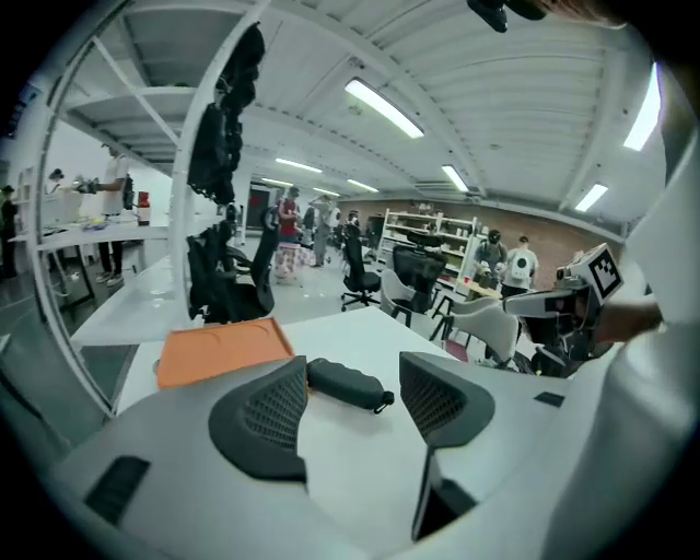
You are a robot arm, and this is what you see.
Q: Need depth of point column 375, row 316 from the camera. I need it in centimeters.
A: 64.3 cm
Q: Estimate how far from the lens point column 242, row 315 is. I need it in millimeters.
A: 975 mm
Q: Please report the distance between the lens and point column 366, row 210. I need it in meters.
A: 5.465 m
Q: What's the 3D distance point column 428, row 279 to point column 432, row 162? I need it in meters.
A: 3.143 m
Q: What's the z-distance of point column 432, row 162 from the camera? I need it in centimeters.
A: 302.0 cm
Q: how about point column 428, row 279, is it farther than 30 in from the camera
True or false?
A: true
